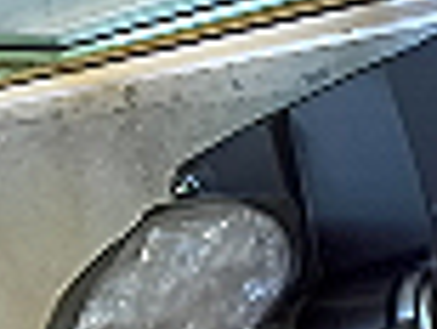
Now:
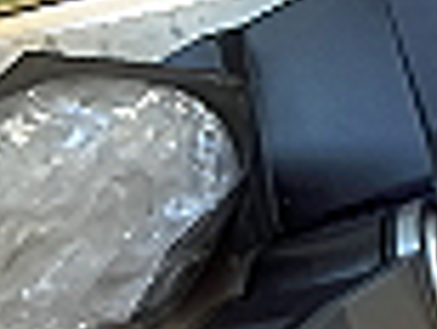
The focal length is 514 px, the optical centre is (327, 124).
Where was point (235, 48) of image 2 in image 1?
[282, 127]
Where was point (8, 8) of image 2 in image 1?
[96, 60]
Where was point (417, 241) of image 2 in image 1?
[412, 309]
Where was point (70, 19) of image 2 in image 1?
[146, 71]
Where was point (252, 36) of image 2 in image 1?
[296, 115]
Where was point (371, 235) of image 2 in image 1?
[381, 302]
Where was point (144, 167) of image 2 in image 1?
[219, 260]
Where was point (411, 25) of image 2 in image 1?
[413, 131]
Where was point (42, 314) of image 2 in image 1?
out of view
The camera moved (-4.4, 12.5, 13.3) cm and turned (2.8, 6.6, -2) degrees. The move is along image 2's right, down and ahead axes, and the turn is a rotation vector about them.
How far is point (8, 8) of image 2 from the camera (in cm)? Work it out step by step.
Same point in image 1: (96, 60)
Lens distortion: small
With the camera's turn undone = (96, 60) rotated by (-2.8, -6.6, 2) degrees = (24, 73)
Disparity in y = 73 - 8 = 65 px
Pixels from centre = 73 - 124 = -51 px
Depth = (focal length * move down - pixels from centre * move ahead) / disparity = (514 * 12.5 - (-51) * 13.3) / 65 = (6425 - (-678.3)) / 65 = 7103.3 / 65 = 109.3 cm
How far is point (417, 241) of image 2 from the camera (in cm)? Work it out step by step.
Same point in image 1: (412, 309)
Lens distortion: small
With the camera's turn undone = (412, 309) rotated by (-2.8, -6.6, 2) degrees = (346, 337)
Disparity in y = 337 - 241 = 96 px
Pixels from centre = 337 - 124 = 213 px
Depth = (focal length * move down - pixels from centre * move ahead) / disparity = (514 * 12.5 - 213 * 13.3) / 96 = (6425 - 2832.9) / 96 = 3592.1 / 96 = 37.4 cm
